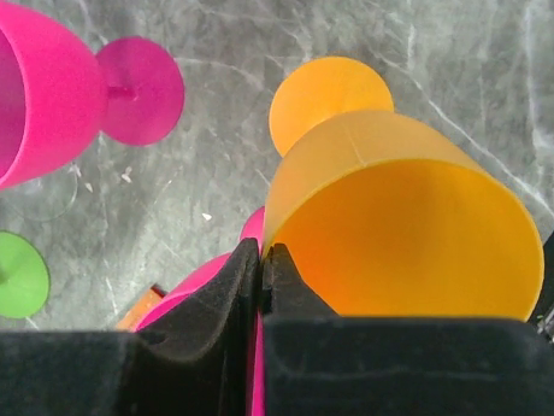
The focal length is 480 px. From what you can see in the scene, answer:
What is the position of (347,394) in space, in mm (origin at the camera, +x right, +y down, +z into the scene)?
(5, 13, 32)

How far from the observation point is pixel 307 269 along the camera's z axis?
187 millimetres

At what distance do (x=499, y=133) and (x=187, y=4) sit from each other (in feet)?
0.722

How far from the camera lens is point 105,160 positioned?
1.147 ft

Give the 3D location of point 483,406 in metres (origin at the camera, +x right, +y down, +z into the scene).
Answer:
(0.014, 0.013, 0.031)

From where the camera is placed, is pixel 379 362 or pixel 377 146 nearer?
pixel 379 362

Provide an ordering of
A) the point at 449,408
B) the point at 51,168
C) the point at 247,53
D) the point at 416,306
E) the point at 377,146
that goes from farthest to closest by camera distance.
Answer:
the point at 247,53 → the point at 51,168 → the point at 416,306 → the point at 377,146 → the point at 449,408

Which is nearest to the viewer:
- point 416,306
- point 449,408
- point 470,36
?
point 449,408

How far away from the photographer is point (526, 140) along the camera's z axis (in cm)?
29.5

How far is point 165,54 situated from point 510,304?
0.875ft

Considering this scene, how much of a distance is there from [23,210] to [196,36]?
0.638 feet

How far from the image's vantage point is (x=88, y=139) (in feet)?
0.745

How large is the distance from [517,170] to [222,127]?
19.7 cm

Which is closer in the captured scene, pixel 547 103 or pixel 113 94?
pixel 547 103

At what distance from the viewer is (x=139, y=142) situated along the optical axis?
1.115ft

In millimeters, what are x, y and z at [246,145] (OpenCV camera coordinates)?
(-21, -43, 328)

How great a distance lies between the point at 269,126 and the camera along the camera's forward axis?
1.055 feet

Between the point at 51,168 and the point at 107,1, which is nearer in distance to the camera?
the point at 51,168

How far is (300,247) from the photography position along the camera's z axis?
0.614 feet

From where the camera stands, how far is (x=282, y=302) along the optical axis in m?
0.093

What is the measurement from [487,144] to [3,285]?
0.383 m

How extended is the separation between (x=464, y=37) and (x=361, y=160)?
206mm

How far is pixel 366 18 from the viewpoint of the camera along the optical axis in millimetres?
294
